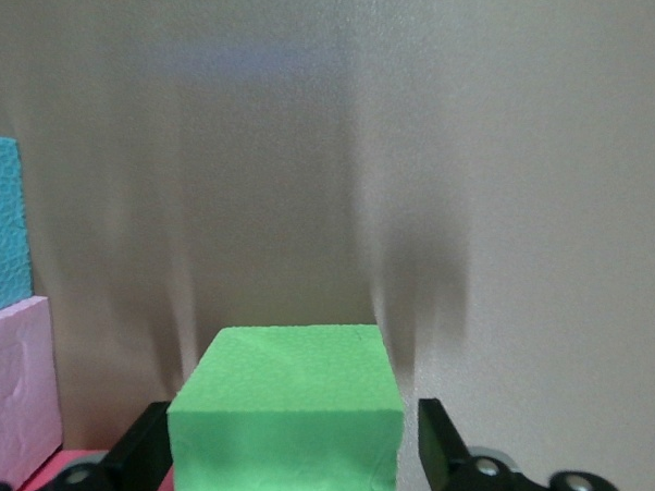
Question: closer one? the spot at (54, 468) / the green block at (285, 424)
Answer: green block at (285, 424)

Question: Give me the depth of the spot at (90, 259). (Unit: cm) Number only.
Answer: 16.0

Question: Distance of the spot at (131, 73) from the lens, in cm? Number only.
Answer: 15.0

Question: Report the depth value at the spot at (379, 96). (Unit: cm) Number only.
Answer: 15.1

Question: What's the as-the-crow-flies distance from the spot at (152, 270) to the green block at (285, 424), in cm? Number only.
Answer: 8.6

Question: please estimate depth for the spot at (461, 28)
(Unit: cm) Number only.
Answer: 14.8

